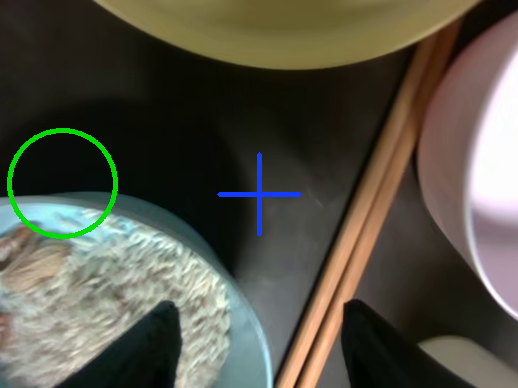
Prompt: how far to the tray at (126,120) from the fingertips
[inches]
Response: 3.1

